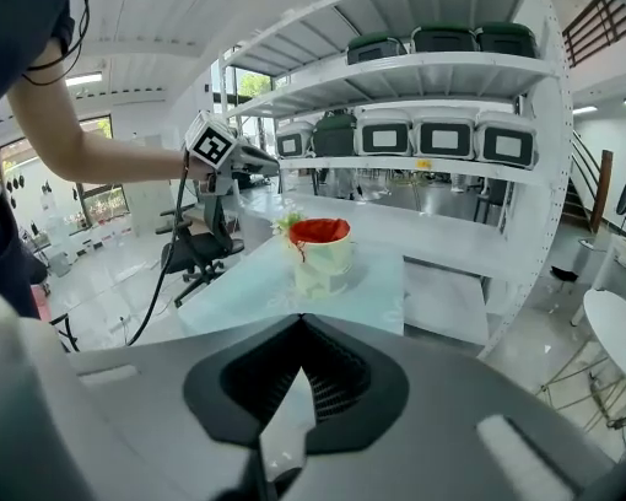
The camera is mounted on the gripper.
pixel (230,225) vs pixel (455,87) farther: pixel (230,225)
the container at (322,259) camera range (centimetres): 49.5
